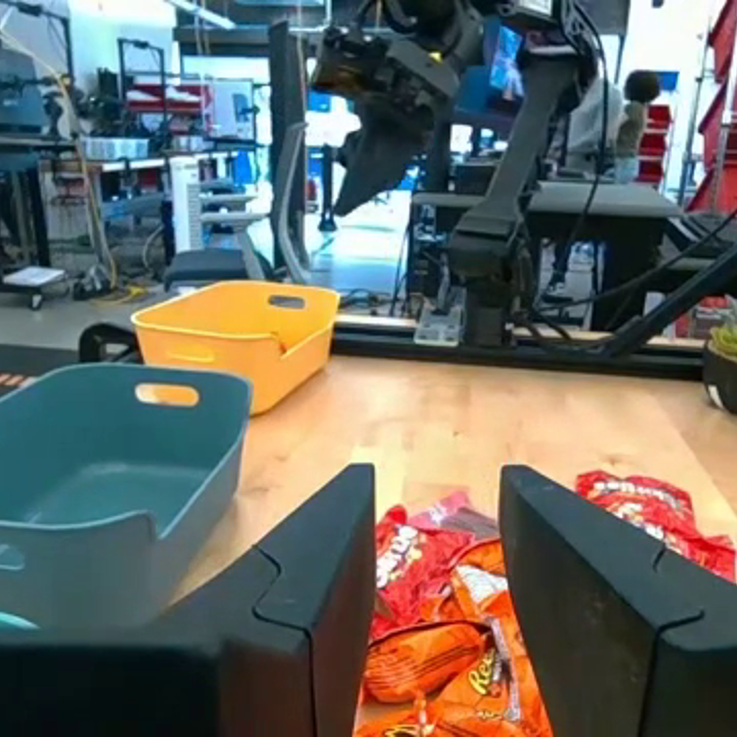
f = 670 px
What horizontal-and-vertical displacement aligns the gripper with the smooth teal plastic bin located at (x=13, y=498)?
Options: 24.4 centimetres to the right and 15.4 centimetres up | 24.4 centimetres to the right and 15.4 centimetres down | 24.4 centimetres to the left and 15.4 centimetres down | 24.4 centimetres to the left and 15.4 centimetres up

24.4 centimetres to the left and 15.4 centimetres down

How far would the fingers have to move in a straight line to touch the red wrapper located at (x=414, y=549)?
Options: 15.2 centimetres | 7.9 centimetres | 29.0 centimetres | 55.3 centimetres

29.0 centimetres

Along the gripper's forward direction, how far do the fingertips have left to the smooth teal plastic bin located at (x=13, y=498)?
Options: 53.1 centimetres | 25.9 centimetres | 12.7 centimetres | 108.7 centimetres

25.9 centimetres

